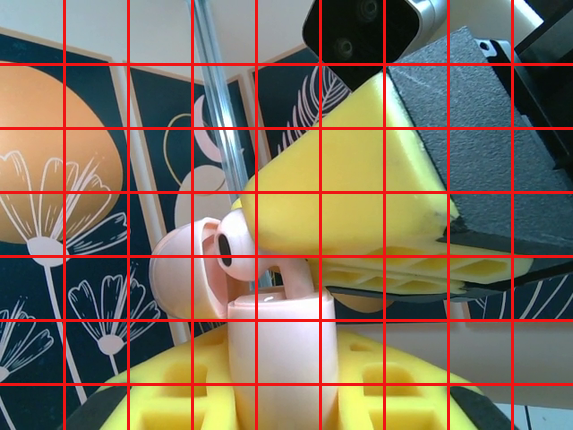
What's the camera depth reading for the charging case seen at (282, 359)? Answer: 5.7 centimeters
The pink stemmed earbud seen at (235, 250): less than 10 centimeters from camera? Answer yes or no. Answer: yes
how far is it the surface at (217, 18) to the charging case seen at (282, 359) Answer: 96.2 centimeters
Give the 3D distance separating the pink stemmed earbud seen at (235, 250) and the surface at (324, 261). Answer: 2.0 centimeters
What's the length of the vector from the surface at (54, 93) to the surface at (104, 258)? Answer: 26.7 centimeters
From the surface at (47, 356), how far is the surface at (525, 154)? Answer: 58.4 centimeters
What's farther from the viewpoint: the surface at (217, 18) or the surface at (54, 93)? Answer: the surface at (217, 18)
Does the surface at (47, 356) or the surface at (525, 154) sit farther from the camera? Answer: the surface at (47, 356)
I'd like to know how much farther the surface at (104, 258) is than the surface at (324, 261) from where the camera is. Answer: 48.9 centimeters
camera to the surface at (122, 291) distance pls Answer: 58.3 centimeters
